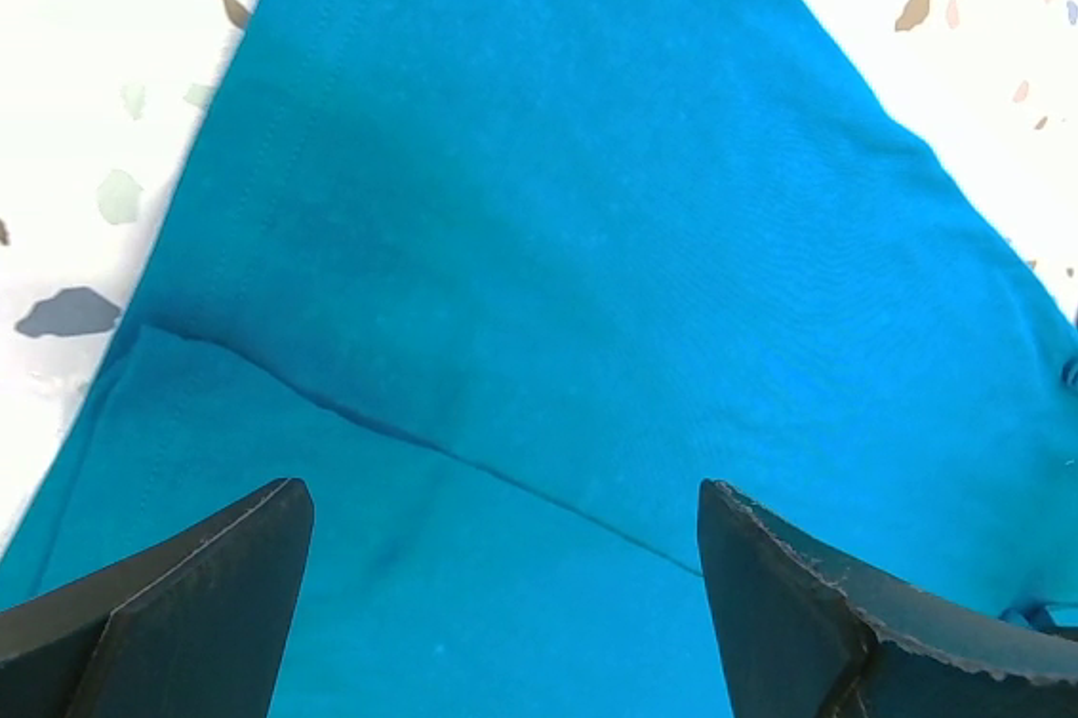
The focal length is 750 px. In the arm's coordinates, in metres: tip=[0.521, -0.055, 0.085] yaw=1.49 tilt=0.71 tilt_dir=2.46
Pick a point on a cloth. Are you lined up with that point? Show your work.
Cloth: at (549, 288)
Spot straight below the gripper: (404, 398)
Gap right in the image ≈ 0.045 m
Gap up in the image ≈ 0.028 m
Image right, in the arm's axes = (cos(yaw), sin(yaw)) = (cos(1.49), sin(1.49)) = (0.081, 0.997)
Image up, in the arm's axes = (-sin(yaw), cos(yaw)) = (-0.997, 0.081)
Move = gap right × image right + gap up × image up = 0.045 × (0.081, 0.997) + 0.028 × (-0.997, 0.081) = (-0.024, 0.047) m
Goal = tip + move = (0.521, -0.055) + (-0.024, 0.047) = (0.497, -0.008) m
Length of the move = √((-0.024)² + 0.047²) = 0.053 m
Lined up (within 0.02 m)? 0.053 ≥ 0.02, so no
